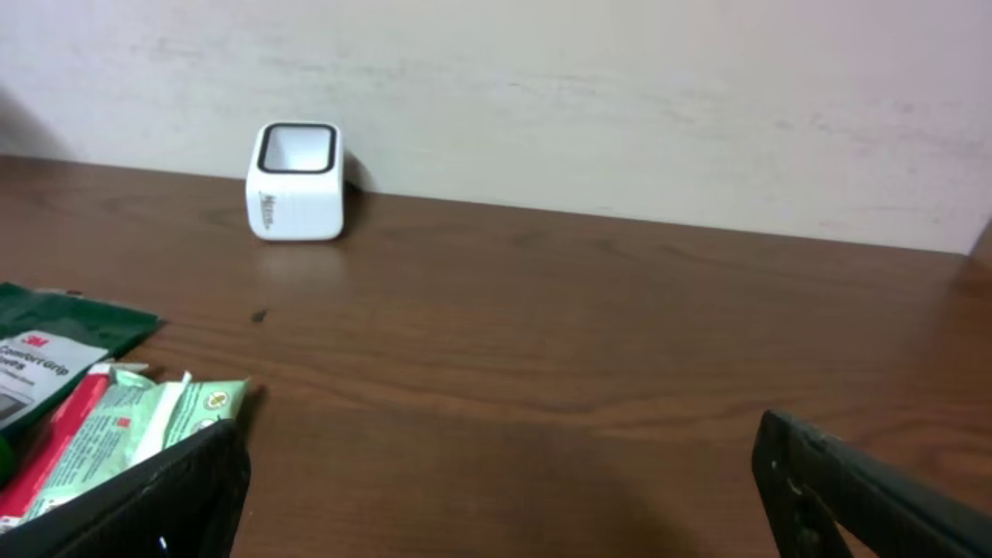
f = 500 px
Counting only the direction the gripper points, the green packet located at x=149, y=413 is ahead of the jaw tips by 5.5 in.
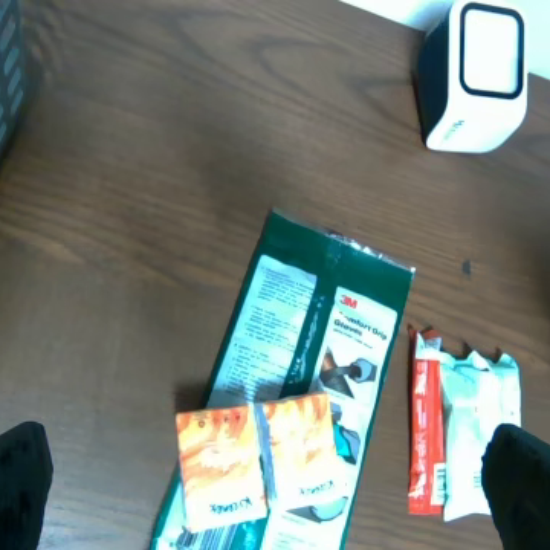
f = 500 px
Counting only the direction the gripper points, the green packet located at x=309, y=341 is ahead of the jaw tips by 10.5 in.
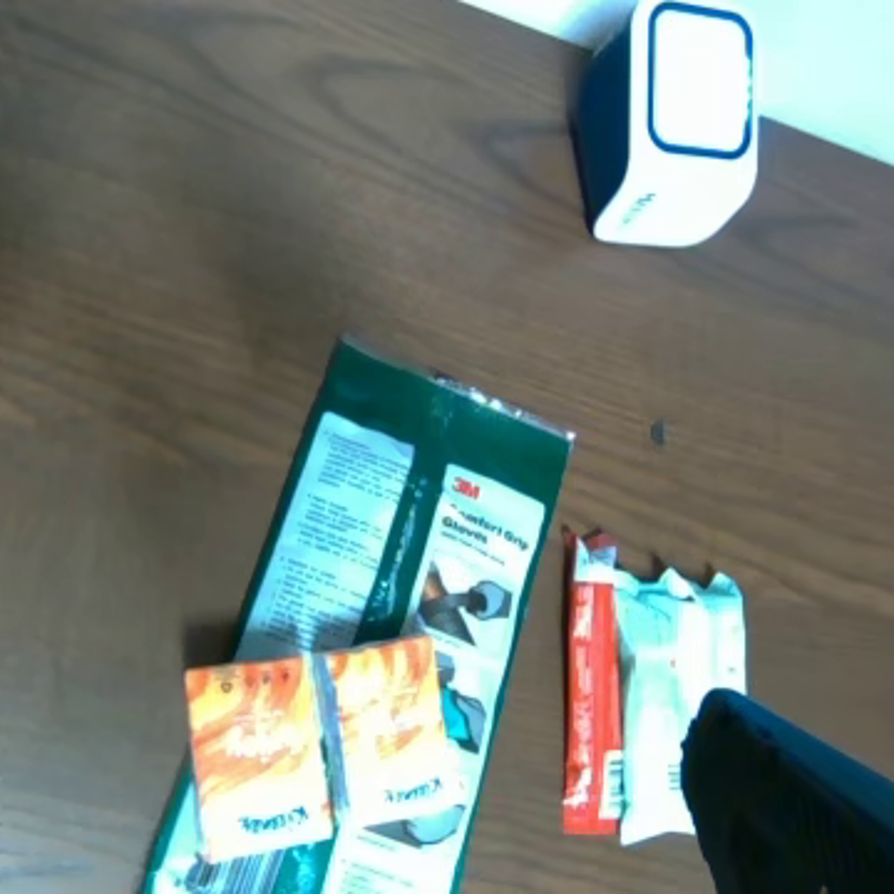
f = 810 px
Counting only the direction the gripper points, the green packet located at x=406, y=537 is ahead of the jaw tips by 10.8 in.
